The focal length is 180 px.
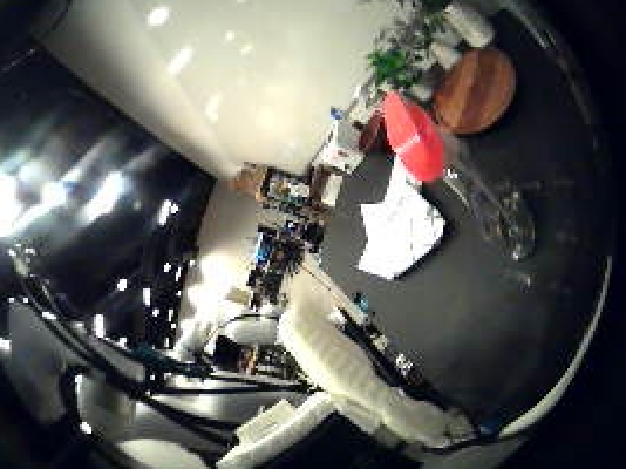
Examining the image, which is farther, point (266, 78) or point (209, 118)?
point (209, 118)

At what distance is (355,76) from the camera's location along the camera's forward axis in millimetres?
682

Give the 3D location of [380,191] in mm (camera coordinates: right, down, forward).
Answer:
(253, -155, 631)

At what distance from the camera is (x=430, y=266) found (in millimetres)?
350

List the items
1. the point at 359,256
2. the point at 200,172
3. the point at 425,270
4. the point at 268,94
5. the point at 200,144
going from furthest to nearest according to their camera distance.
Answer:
the point at 200,172, the point at 200,144, the point at 268,94, the point at 359,256, the point at 425,270

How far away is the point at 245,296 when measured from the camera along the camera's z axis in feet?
17.489

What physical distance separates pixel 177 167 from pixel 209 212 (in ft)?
7.300

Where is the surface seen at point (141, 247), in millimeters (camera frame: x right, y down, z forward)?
(-3813, 409, 2943)

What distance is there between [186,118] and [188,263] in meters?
5.032

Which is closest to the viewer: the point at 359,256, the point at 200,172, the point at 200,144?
the point at 359,256

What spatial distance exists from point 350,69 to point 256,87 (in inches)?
25.90

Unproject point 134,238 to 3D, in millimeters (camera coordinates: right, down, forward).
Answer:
(-3731, 190, 2672)

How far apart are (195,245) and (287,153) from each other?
17.224 ft

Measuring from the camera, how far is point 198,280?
208.85 inches

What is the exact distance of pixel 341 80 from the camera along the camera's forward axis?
739 mm

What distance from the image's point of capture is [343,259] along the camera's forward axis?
0.758 meters

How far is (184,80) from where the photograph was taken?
84.6cm

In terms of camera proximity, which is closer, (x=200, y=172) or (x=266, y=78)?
(x=266, y=78)

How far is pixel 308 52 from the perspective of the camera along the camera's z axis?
594 millimetres

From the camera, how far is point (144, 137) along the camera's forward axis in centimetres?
219.5

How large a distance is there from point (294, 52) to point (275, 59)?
130mm

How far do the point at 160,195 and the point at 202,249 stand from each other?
2611 millimetres

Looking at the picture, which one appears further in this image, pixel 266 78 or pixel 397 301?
pixel 266 78
